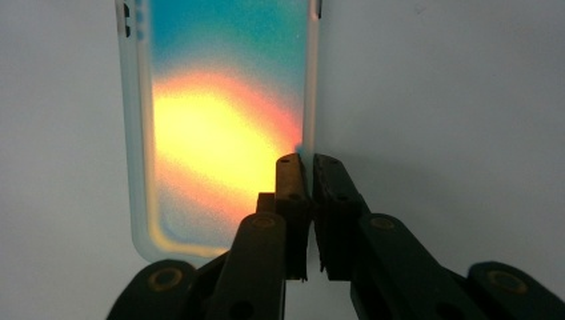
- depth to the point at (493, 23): 0.088 m.
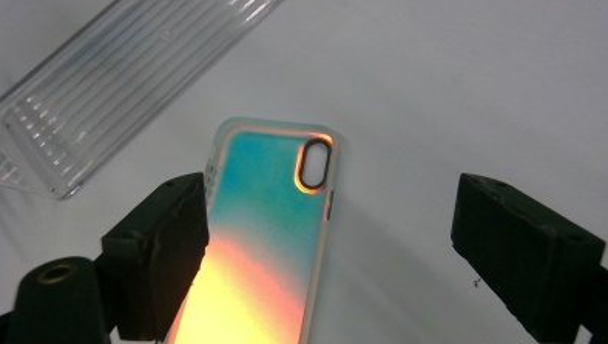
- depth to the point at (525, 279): 0.070 m.
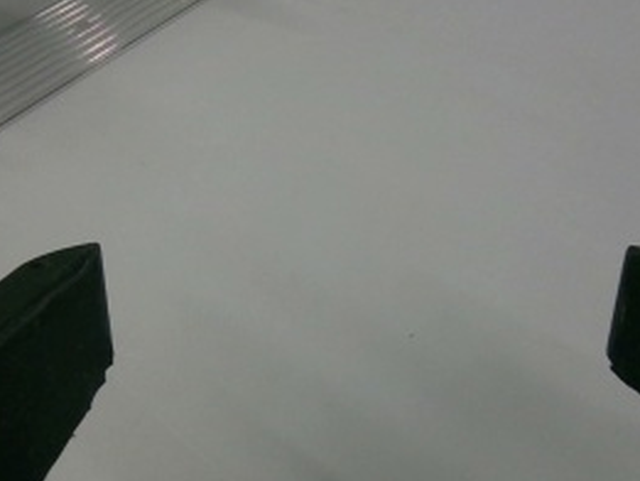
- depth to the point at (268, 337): 0.188 m.
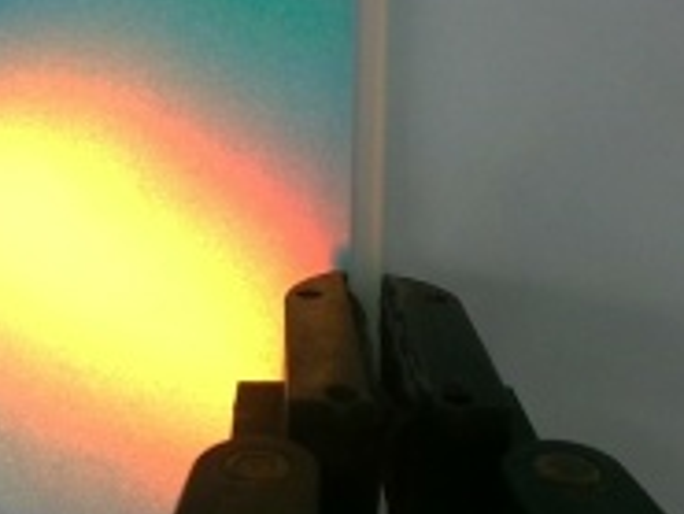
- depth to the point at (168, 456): 0.117 m.
